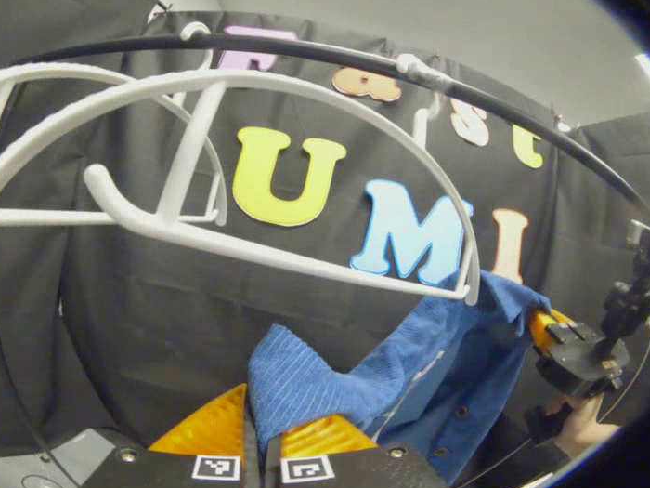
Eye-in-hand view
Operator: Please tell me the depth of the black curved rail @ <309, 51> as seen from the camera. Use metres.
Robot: It's roughly 0.182 m from the lens.
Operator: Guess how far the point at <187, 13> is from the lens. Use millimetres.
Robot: The camera is 773 mm from the point at <187, 13>.
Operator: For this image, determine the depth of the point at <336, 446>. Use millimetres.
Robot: Maybe 77 mm.
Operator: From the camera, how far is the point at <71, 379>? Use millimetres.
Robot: Depth: 688 mm.
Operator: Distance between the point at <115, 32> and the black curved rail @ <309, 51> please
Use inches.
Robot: 45.0 in
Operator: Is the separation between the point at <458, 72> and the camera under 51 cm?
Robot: no
